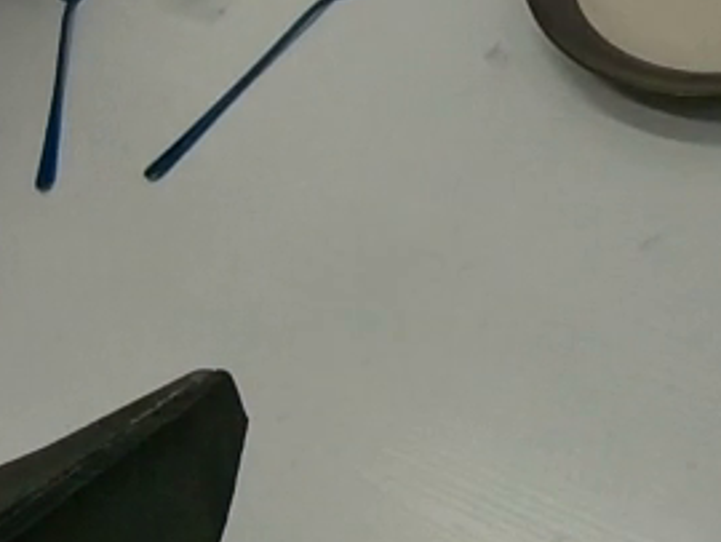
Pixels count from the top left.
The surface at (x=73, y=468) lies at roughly 11.0 cm from the camera.
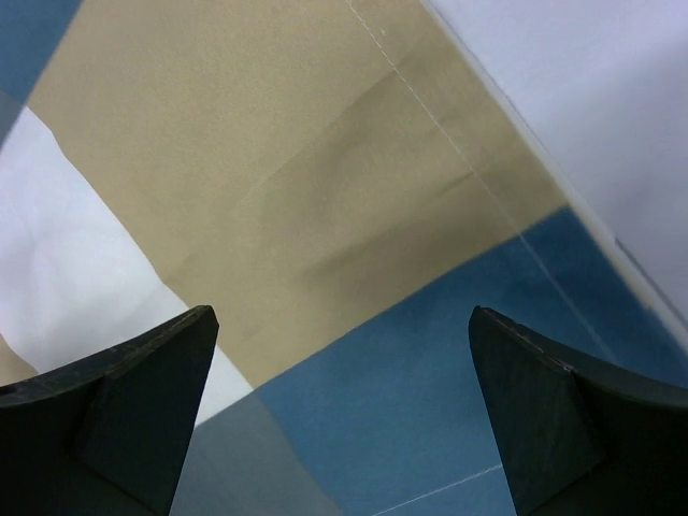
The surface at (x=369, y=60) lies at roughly 15.2 cm from the camera.
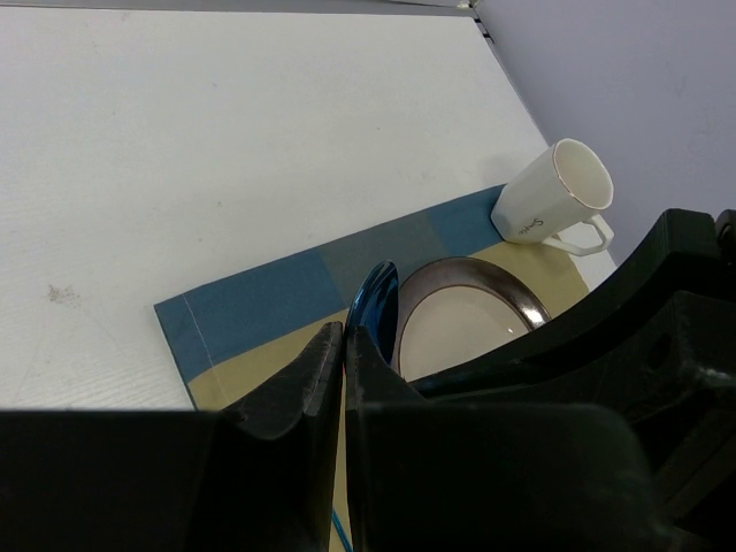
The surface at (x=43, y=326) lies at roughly 30.3 cm from the camera.
